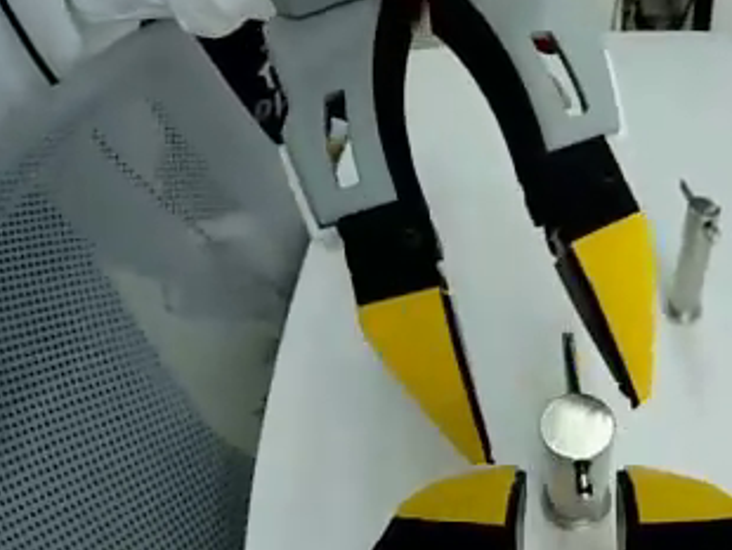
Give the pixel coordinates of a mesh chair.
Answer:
(69, 407)

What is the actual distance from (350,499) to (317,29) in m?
0.17

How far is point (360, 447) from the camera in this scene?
0.20 meters

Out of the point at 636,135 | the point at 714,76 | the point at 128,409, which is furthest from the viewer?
the point at 714,76

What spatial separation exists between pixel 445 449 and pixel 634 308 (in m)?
0.11

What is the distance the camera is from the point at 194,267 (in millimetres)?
261

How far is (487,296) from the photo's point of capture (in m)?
0.24

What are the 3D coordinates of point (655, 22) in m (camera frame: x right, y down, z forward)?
(1.372, -1.309, 1.990)

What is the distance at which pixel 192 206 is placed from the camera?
0.27 meters

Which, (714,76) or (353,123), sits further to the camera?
(714,76)

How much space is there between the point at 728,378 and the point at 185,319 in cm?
25.6

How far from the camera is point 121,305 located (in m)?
0.22

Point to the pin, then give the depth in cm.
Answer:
(579, 463), 10.8 cm

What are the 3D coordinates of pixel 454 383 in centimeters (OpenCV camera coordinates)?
(2.0, 2.5, 11.3)

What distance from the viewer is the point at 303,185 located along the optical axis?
12.5 cm

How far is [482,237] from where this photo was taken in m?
0.27

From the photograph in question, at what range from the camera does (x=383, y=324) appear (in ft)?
0.38

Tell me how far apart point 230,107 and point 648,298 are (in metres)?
0.28

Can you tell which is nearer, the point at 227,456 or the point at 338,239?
the point at 227,456
